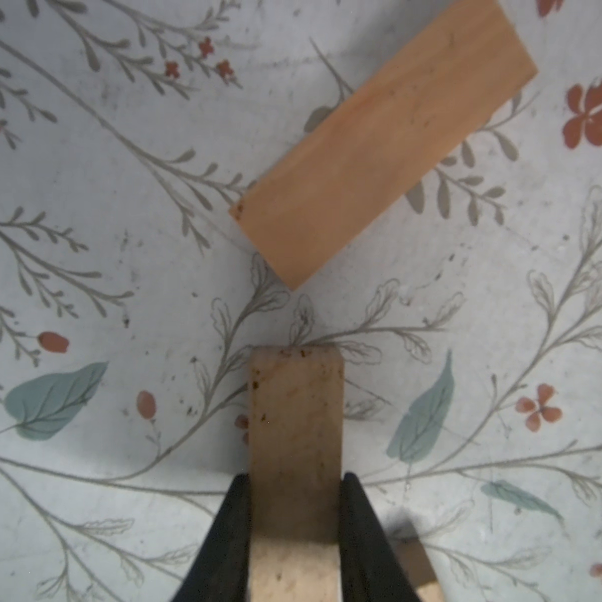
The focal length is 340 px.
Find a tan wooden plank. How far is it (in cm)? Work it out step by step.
Pixel: (464, 65)
Edges: (258, 249), (511, 25)
Span in the image = sqrt((511 - 258)^2 + (249 - 25)^2) = 338 px
True span ≈ 7.5 cm
Depth = focal length * true span / span in the image = 340 * 7.5 / 338 = 7.5 cm
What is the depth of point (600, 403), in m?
0.103
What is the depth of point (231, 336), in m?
0.096
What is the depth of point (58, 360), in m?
0.096
